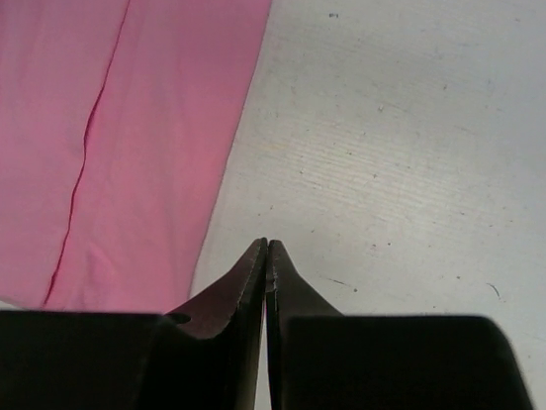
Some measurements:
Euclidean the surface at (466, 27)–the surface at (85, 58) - 28.4 cm
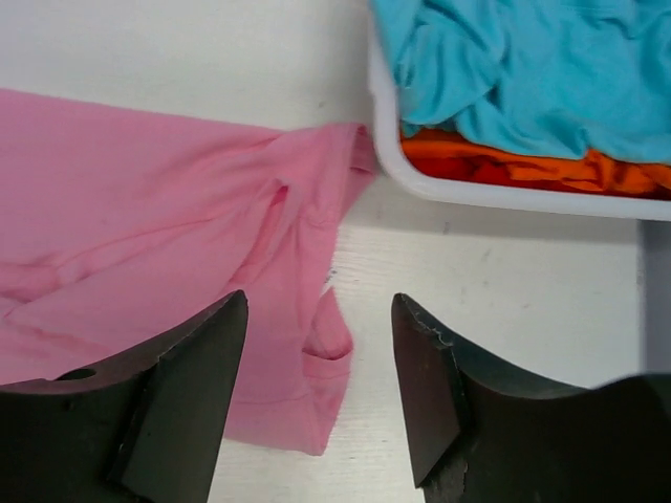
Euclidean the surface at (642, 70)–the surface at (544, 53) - 9.8 cm
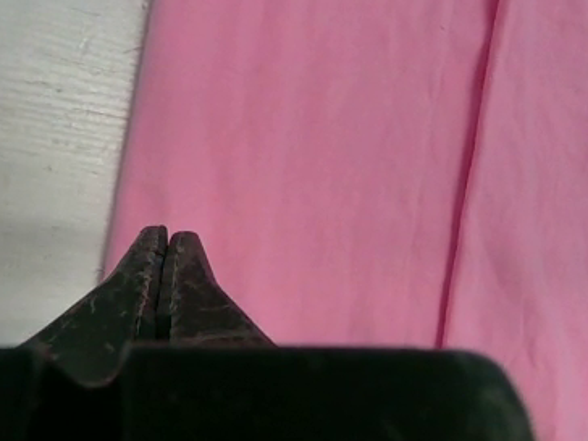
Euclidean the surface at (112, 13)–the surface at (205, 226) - 8.6 cm
